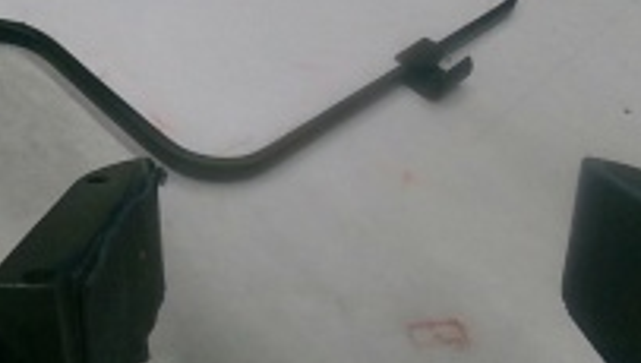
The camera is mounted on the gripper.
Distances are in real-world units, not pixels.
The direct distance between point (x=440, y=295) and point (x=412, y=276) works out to 0.3 inches.
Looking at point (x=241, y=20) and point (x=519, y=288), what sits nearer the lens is point (x=519, y=288).
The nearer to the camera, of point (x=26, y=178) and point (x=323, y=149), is point (x=26, y=178).
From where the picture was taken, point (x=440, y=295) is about 6.2 inches away.
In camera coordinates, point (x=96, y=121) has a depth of 6.7 inches.
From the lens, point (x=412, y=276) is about 6.3 inches away.
